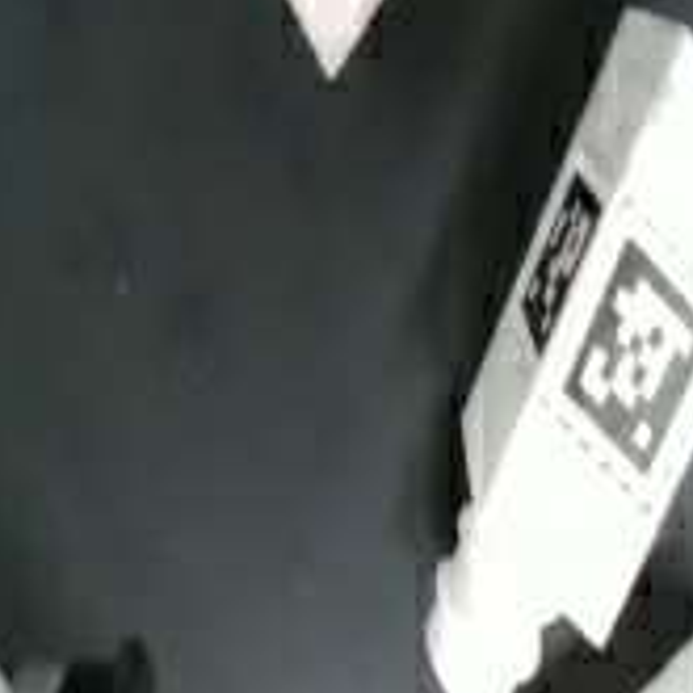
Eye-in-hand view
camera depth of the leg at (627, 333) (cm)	12
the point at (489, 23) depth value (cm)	14
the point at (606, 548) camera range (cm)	12
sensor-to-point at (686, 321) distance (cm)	12
